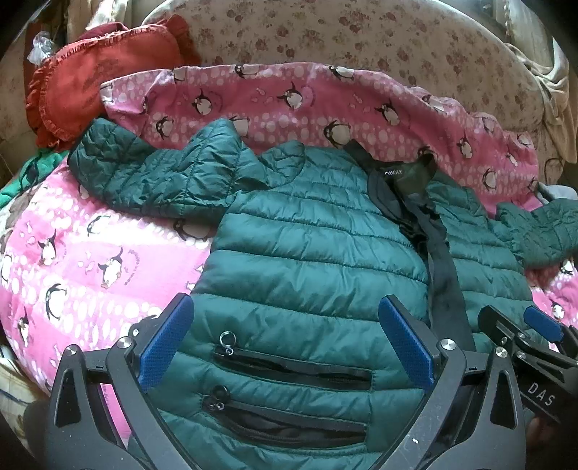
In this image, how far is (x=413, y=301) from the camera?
0.162m

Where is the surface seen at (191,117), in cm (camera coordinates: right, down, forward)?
(-19.6, -24.7, 38.2)

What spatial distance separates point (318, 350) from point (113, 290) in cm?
21.0

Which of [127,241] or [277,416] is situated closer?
[277,416]

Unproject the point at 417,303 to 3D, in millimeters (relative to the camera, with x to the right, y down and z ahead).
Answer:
(112, 56, 161)

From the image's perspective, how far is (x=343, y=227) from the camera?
22.7 cm

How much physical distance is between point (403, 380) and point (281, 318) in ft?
0.339

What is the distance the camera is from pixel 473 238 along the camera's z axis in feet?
0.805

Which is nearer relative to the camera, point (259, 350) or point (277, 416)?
point (277, 416)

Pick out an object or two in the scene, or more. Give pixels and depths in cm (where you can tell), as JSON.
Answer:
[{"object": "red ruffled cushion", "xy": [94, 76]}, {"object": "dark green quilted puffer jacket", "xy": [311, 253], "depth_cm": 19.6}, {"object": "beige cloth", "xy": [542, 72]}, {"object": "pink penguin blanket", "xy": [83, 260]}]

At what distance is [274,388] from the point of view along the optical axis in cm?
12.5

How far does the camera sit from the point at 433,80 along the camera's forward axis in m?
0.306

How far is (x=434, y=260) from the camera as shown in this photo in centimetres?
19.6

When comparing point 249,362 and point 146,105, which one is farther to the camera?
point 146,105

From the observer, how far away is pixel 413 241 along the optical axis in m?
0.219

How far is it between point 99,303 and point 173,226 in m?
0.131

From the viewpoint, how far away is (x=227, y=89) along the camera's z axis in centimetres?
34.9

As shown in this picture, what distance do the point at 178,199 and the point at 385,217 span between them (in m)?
0.245
